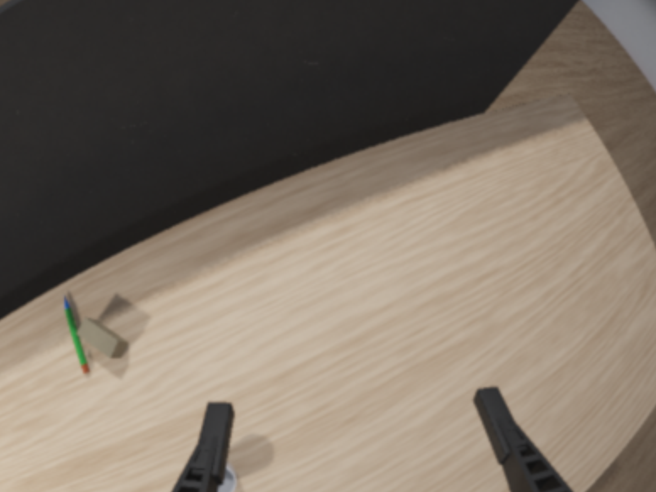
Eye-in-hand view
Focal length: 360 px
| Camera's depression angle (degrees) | 71° |
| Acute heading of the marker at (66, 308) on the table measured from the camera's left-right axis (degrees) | 65° |
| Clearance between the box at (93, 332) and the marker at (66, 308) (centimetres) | 1.5 cm |
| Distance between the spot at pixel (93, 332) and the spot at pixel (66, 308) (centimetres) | 8.1 cm |
